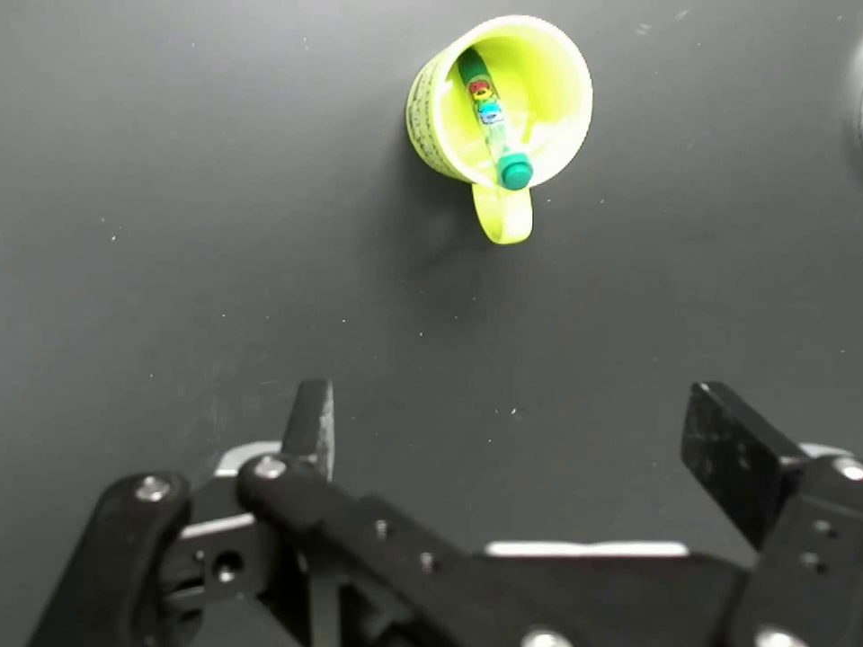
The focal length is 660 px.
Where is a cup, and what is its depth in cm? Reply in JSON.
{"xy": [531, 55], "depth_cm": 38.0}
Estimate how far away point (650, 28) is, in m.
0.440
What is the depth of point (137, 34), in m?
0.399
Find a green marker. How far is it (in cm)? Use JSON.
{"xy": [511, 160], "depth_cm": 34.0}
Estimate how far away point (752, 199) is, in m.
0.484
